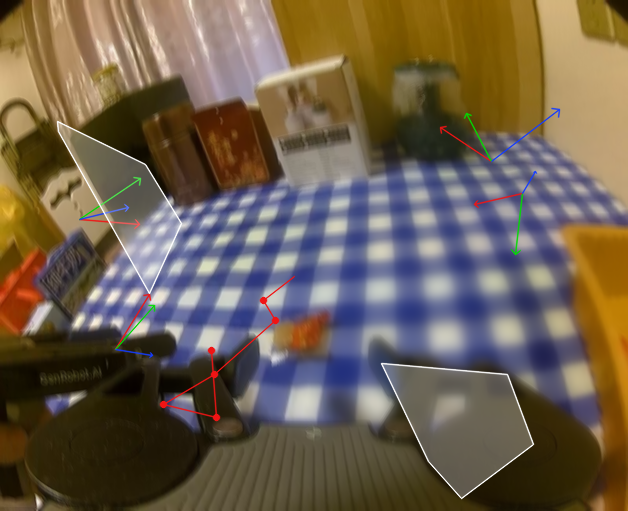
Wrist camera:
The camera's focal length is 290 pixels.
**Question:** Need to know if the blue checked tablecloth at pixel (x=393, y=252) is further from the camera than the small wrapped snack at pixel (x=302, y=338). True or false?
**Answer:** True.

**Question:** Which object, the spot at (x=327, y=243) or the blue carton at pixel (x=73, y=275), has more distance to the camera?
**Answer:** blue carton at pixel (x=73, y=275)

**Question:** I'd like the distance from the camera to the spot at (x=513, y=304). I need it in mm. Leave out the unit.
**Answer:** 210

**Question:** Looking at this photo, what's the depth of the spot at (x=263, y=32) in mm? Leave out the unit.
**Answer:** 956

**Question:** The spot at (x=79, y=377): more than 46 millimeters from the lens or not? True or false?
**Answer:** True.

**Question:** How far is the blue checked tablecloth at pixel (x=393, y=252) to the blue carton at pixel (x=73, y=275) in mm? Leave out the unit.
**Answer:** 863

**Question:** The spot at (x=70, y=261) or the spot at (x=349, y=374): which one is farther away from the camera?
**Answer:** spot at (x=70, y=261)

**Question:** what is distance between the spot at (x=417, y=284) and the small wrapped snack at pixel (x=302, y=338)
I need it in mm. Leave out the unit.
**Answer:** 115

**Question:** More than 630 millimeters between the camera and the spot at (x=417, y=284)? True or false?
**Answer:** False.

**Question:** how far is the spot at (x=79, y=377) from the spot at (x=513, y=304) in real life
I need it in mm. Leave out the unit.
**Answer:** 309

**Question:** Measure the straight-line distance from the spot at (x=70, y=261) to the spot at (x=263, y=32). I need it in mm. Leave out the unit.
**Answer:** 1175

